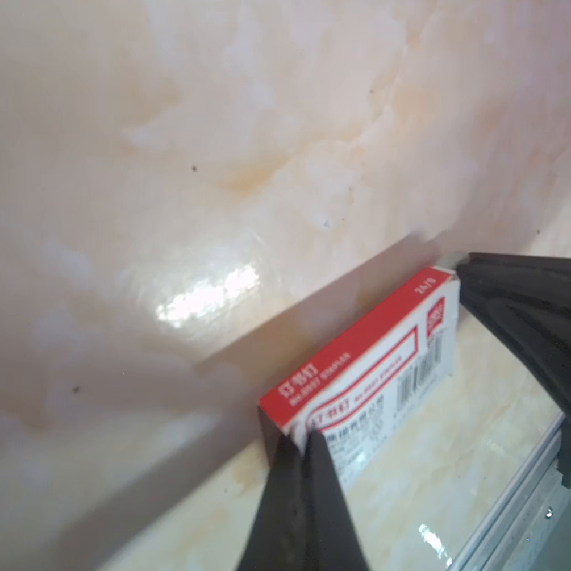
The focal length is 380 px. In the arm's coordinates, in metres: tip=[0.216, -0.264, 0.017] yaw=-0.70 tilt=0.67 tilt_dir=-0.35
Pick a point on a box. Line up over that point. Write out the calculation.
Box: at (365, 382)
Spot straight below the gripper: (266, 423)
Error right in the picture ≈ 0.020 m
Error up in the picture ≈ 0.014 m
Picture right, in the arm's axes = (cos(yaw), sin(yaw)) = (cos(-0.70), sin(-0.70)) = (0.765, -0.644)
Picture up, in the arm's axes = (-sin(yaw), cos(yaw)) = (0.644, 0.765)
Move = error right × picture right + error up × picture up = 0.020 × (0.765, -0.644) + 0.014 × (0.644, 0.765) = (0.024, -0.002) m
Target = tip + move = (0.216, -0.264) + (0.024, -0.002) = (0.240, -0.266) m
Length of the move = √(0.024² + (-0.002)²) = 0.024 m
Lined up to begin with (within 0.02 m)? 0.024 ≥ 0.02, so no
